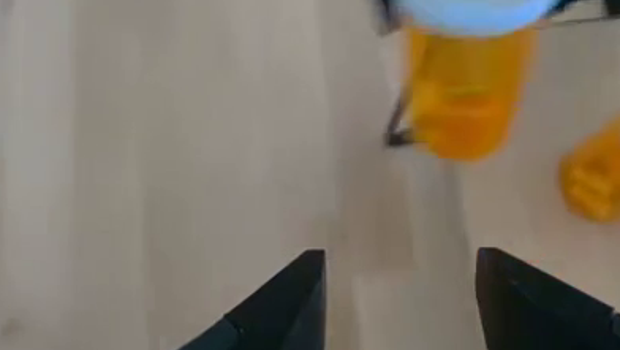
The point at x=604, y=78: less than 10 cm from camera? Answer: no
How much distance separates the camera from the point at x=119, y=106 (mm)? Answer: about 396 mm
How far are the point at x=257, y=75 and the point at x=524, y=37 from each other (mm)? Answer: about 272 mm
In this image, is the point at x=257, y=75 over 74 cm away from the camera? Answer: no
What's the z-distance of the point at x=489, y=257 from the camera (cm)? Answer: about 10.1 cm
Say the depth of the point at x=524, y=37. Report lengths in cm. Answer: about 15.1 cm
